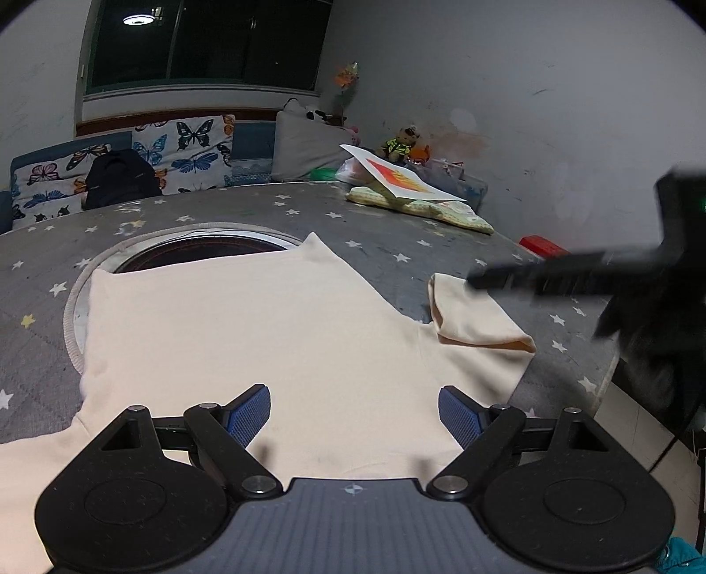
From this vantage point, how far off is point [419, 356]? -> 27.4 cm.
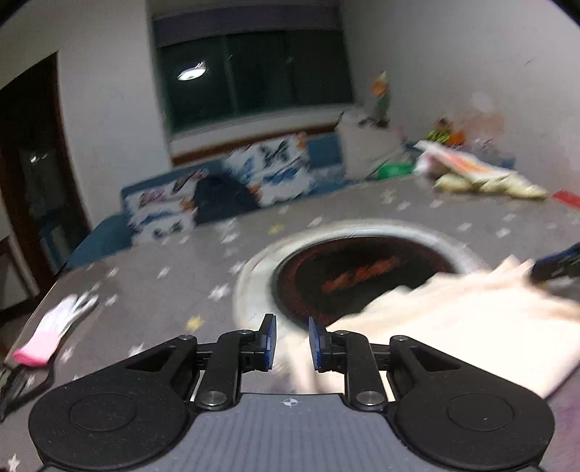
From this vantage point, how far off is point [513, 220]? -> 37.1 cm.
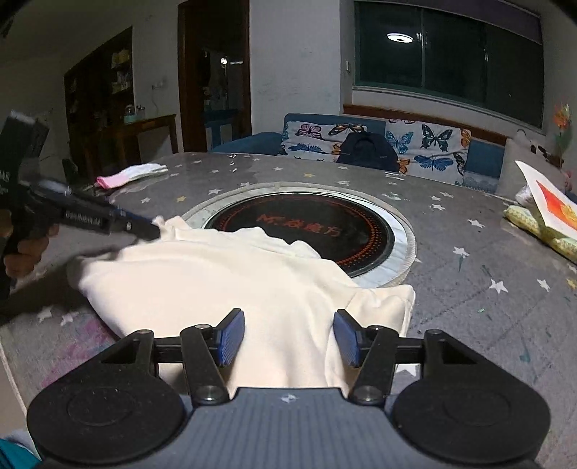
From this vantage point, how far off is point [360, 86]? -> 212.4 cm.
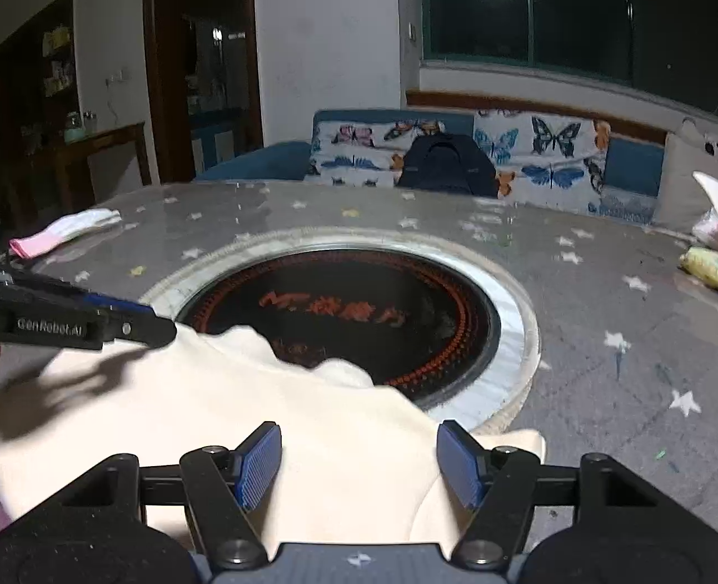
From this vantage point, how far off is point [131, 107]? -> 234.7 cm.
